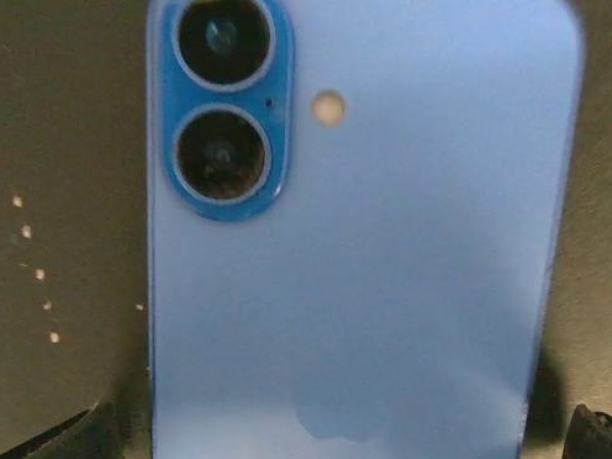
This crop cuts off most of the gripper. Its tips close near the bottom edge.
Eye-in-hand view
Q: how far is the phone at 359,146 away from the gripper tips
In millimeters, please. Roughly is fine.
A: ~56 mm
